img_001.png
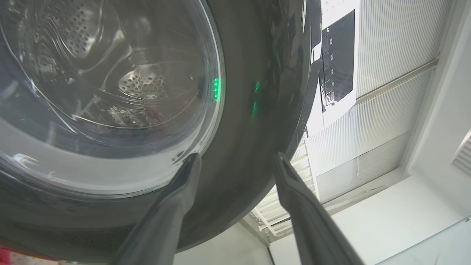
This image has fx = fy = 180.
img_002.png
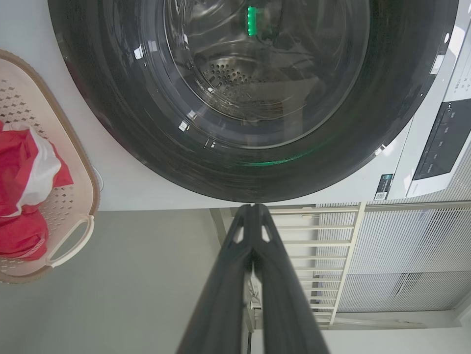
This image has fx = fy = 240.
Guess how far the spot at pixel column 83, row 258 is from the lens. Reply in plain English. The estimated depth of the spot at pixel column 83, row 258 from the camera is 0.63 m.
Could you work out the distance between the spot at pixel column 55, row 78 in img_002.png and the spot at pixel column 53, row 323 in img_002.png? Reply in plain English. The actual distance between the spot at pixel column 55, row 78 in img_002.png and the spot at pixel column 53, row 323 in img_002.png is close to 0.53 m.
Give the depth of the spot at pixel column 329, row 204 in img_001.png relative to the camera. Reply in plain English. In camera coordinates, the spot at pixel column 329, row 204 in img_001.png has a depth of 2.66 m.
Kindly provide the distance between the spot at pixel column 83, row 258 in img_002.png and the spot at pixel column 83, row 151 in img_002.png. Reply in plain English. As the crow flies, the spot at pixel column 83, row 258 in img_002.png to the spot at pixel column 83, row 151 in img_002.png is 0.34 m.
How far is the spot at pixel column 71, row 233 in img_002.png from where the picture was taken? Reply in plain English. The scene depth at the spot at pixel column 71, row 233 in img_002.png is 0.46 m.
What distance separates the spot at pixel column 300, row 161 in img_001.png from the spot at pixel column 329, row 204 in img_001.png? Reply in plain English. The spot at pixel column 329, row 204 in img_001.png lies at a distance from the spot at pixel column 300, row 161 in img_001.png of about 1.35 m.
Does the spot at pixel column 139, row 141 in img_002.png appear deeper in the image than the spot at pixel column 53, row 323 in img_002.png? No.
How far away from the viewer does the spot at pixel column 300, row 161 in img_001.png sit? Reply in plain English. Measured from the camera, the spot at pixel column 300, row 161 in img_001.png is 1.80 m away.
